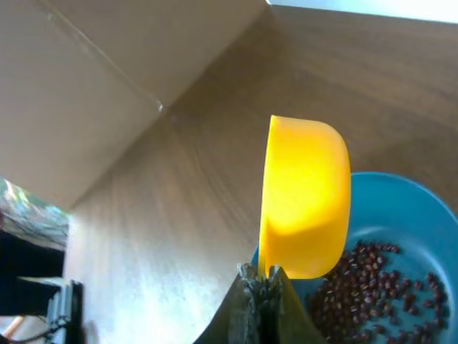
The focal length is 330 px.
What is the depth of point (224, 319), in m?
0.06
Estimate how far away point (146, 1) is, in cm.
79.6
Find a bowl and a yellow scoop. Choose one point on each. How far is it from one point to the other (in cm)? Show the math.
Bowl: at (401, 215), depth: about 25.7 cm
Yellow scoop: at (306, 182), depth: about 11.1 cm
Gap across the image: about 9.9 cm
Depth gap = 25.7 - 11.1 = 14.6 cm
Distance = sqrt(gap across the image^2 + depth gap^2) = sqrt(9.9^2 + 14.6^2) = 17.6 cm
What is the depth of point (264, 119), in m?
0.59
